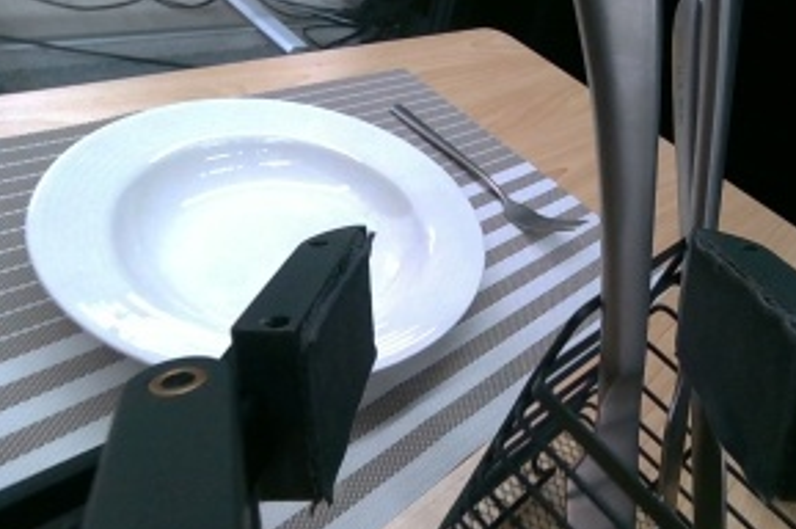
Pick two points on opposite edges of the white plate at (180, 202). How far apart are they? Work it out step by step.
True size ≈ 20.5 cm
Edge pixels: (26, 227), (480, 237)
Apparent size = √((480 - 26)² + (237 - 227)²) = 454 px
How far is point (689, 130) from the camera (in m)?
0.179
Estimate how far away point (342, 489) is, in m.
0.245
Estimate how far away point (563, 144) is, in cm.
50.7
